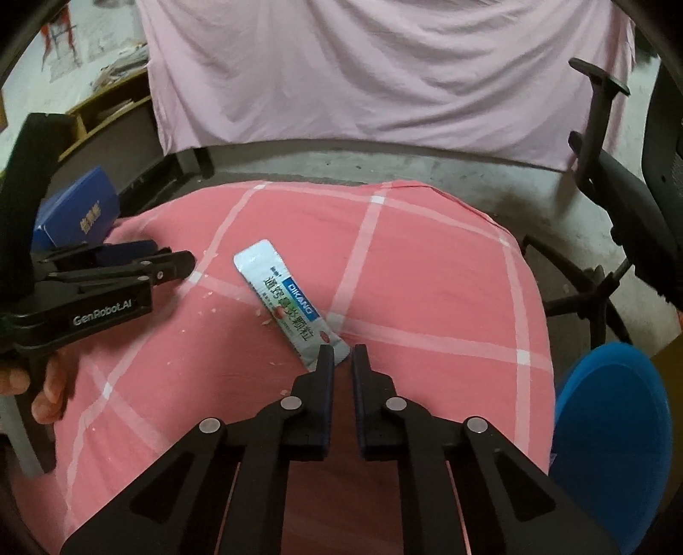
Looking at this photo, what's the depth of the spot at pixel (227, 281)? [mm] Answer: 148 mm
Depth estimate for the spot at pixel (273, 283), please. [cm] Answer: 14.3 cm
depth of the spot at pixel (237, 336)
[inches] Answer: 4.9 in
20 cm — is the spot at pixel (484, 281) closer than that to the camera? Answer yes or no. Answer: Yes
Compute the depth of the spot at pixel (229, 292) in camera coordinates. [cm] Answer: 14.3 cm
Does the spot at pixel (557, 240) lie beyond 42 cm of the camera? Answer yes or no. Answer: Yes
